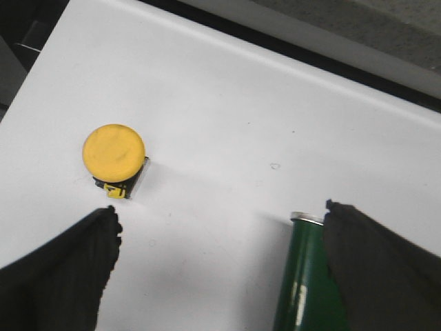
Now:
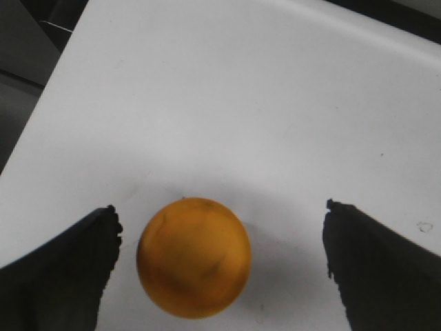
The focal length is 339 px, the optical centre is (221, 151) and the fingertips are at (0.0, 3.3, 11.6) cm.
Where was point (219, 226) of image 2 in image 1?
[126, 136]
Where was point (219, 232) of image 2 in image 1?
[126, 138]
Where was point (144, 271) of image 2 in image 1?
[86, 158]
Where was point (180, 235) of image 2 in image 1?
[105, 140]
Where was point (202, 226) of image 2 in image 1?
[118, 135]
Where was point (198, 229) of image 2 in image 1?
[115, 137]
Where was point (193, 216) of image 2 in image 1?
[112, 131]
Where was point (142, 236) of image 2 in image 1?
[84, 144]
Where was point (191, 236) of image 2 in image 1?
[112, 140]
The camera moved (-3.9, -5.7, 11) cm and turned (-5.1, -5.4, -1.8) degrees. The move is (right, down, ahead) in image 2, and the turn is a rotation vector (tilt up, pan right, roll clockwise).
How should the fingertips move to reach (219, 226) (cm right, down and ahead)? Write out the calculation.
Match in image 1: (126, 136)
Lens distortion: small
Without the rotation = (126, 136) rotated by (5.1, 5.4, 1.8) degrees = (160, 104)
Parallax in y = 104 - 226 = -122 px
Pixels from centre = 104 - 151 = -47 px
Depth = (focal length * move down - pixels from centre * move ahead) / parallax = (339 * (-5.7) - (-47) * 11) / (-122) = (-1932.3 - (-517)) / (-122) = -1415.3 / (-122) = 11.6 cm
Right of the camera = (x - centre x) * depth / focal length = (219 - 221) * 11.6 / 339 = -0.1 cm
Down from the camera = (y - centre y) * depth / focal length = (226 - 151) * 11.6 / 339 = 2.6 cm
Offset = (right, down, depth) - fingertips = (-0.1, 2.6, 11.6) - (0.0, 3.3, 11.6) = (-0.1, -0.7, 0.0) cm
Would the fingertips close on that exact spot? yes
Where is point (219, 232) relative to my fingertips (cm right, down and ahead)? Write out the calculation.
Match in image 1: (126, 138)
Lens distortion: small
Without the rotation = (126, 138) rotated by (5.1, 5.4, 1.8) degrees = (160, 106)
Parallax in y = 106 - 232 = -126 px
Pixels from centre = 106 - 151 = -45 px
Depth = (focal length * move down - pixels from centre * move ahead) / parallax = (339 * (-5.7) - (-45) * 11) / (-126) = (-1932.3 - (-495)) / (-126) = -1437.3 / (-126) = 11.4 cm
Right of the camera = (x - centre x) * depth / focal length = (219 - 221) * 11.4 / 339 = -0.1 cm
Down from the camera = (y - centre y) * depth / focal length = (232 - 151) * 11.4 / 339 = 2.7 cm
Offset = (right, down, depth) - fingertips = (-0.1, 2.7, 11.4) - (0.0, 3.3, 11.6) = (-0.1, -0.6, -0.2) cm
Would the fingertips close on that exact spot? yes
